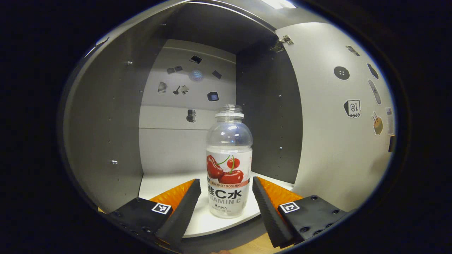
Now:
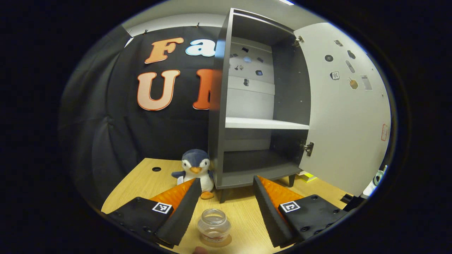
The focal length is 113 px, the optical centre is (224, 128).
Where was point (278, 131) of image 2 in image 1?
hidden
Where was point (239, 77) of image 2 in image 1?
[180, 107]
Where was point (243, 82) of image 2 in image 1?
[185, 116]
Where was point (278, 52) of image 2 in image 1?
[244, 62]
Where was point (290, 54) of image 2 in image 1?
[266, 65]
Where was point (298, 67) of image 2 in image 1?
[278, 86]
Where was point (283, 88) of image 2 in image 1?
[250, 121]
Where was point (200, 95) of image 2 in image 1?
hidden
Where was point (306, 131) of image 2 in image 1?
hidden
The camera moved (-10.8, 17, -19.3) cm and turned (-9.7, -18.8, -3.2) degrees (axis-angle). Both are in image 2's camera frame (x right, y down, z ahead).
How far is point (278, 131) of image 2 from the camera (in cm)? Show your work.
Same point in image 1: hidden, so can't triangulate
Depth ≈ 55.0 cm
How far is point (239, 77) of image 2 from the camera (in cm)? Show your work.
Same point in image 1: (180, 107)
Lens distortion: too large to triangulate
Depth ≈ 55.4 cm
